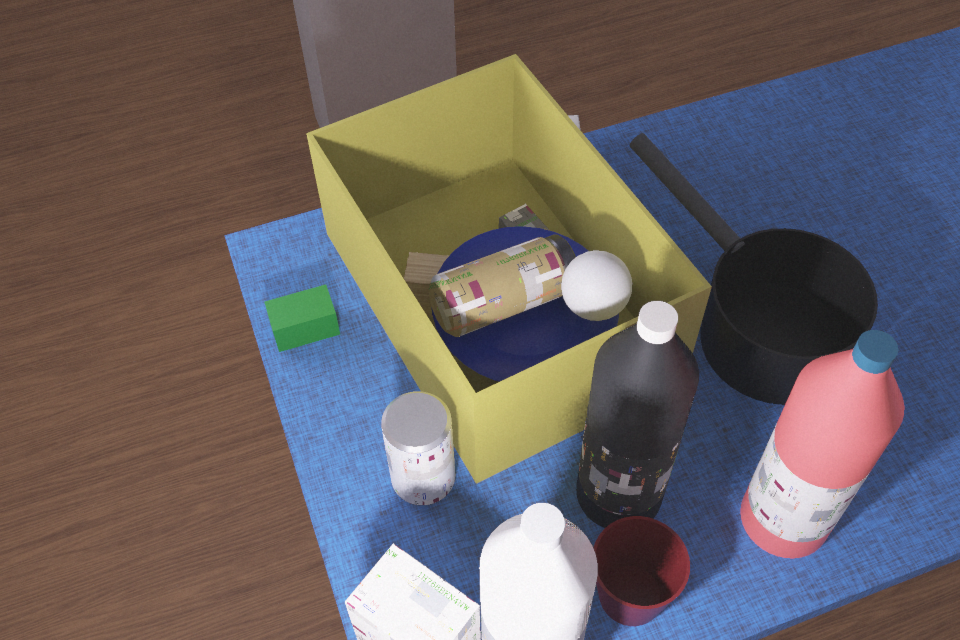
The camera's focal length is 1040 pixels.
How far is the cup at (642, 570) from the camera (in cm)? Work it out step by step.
Physical size ≈ 9.4 cm
Edges: (638, 516), (647, 622)
Size in the image = √((647 - 638)² + (622 - 516)²) = 106 px
Distance from the camera = focal length × physical size / size in the image = 1040 × 9.4 / 106 = 92.2 cm
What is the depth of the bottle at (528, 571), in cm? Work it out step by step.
Physical size ≈ 8.6 cm
Edges: (480, 571), (597, 571)
Size in the image = 597 - 480 = 117 px
Distance from the camera = focal length × physical size / size in the image = 1040 × 8.6 / 117 = 76.4 cm
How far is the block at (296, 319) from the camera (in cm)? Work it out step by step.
Physical size ≈ 6.9 cm
Edges: (272, 326), (333, 309)
Size in the image = √((333 - 272)² + (326 - 309)²) = 63 px
Distance from the camera = focal length × physical size / size in the image = 1040 × 6.9 / 63 = 113.9 cm
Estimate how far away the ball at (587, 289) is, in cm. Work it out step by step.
Physical size ≈ 6.9 cm
Edges: (565, 301), (628, 270)
Size in the image = √((628 - 565)² + (301 - 270)²) = 70 px
Distance from the camera = focal length × physical size / size in the image = 1040 × 6.9 / 70 = 102.5 cm
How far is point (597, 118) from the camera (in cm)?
266.6
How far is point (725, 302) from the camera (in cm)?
119.6
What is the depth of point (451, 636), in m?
0.817
